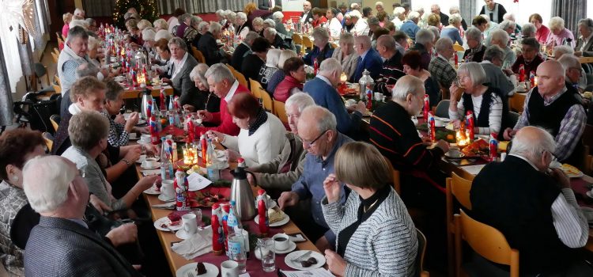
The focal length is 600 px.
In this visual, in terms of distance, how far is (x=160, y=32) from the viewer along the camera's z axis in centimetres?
993

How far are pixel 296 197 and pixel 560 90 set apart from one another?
246 cm

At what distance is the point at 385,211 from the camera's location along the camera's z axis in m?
2.72

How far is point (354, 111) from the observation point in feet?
20.4

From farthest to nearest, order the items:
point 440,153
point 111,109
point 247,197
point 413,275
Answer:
point 111,109 > point 440,153 > point 247,197 > point 413,275

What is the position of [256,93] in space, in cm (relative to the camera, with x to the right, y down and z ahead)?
(-53, -59, 789)

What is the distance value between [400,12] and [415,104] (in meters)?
9.71

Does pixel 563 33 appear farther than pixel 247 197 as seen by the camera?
Yes

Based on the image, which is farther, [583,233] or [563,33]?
[563,33]

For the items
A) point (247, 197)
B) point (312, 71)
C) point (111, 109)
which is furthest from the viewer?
point (312, 71)

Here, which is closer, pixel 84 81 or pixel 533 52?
pixel 84 81

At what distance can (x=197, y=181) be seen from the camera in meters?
4.26

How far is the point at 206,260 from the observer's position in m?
3.08

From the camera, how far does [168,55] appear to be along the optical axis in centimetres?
924

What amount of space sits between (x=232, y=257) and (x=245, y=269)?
3.6 inches

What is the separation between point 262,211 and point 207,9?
17868 mm

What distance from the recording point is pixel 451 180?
389 centimetres

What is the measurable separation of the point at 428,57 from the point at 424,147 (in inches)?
169

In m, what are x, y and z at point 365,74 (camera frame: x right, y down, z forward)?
(0.88, -0.81, 7.61)

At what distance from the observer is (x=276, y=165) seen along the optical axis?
462cm

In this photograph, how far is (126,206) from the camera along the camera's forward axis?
3.93 m

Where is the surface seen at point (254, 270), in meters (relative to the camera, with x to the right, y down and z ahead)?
(-0.21, 0.66, 2.98)

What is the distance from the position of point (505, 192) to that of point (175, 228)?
186 cm
